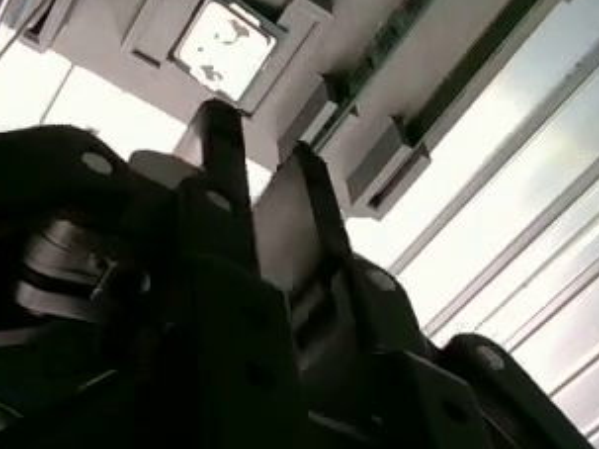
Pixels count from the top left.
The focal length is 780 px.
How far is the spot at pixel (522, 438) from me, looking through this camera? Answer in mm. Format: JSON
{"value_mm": 118}
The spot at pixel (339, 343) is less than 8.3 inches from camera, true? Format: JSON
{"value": true}
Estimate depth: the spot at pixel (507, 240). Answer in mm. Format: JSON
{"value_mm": 386}
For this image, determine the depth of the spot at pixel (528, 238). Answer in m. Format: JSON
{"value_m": 0.385}
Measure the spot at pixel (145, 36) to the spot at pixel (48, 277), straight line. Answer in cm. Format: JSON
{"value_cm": 21.5}
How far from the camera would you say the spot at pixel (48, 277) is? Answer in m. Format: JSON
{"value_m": 0.107}
